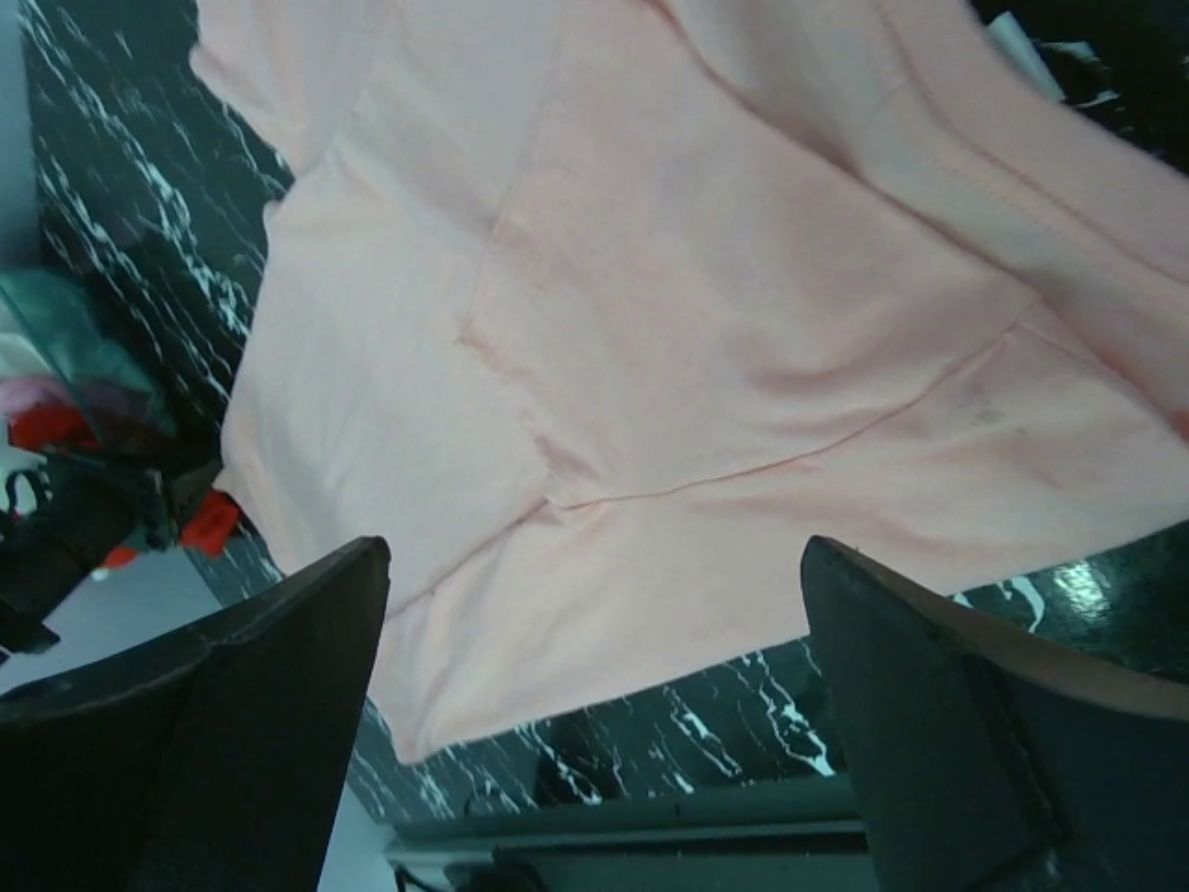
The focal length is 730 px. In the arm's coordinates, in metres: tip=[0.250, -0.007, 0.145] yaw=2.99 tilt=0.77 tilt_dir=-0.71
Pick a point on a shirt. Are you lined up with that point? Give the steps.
Shirt: at (706, 335)
Spot straight below the gripper: (836, 376)
Error right in the image: about -0.052 m
Error up in the image: about 0.002 m
Image right, in the arm's axes = (cos(yaw), sin(yaw)) = (cos(2.99), sin(2.99)) = (-0.989, 0.151)
Image up, in the arm's axes = (-sin(yaw), cos(yaw)) = (-0.151, -0.989)
Move = error right * image right + error up * image up = -0.052 * (-0.989, 0.151) + 0.002 * (-0.151, -0.989) = (0.051, -0.010) m
Goal = tip + move = (0.250, -0.007) + (0.051, -0.010) = (0.301, -0.017) m
Distance to move = sqrt(0.051^2 + (-0.010)^2) = 0.052 m
Lined up (within 0.02 m)? 0.052 >= 0.02, so no
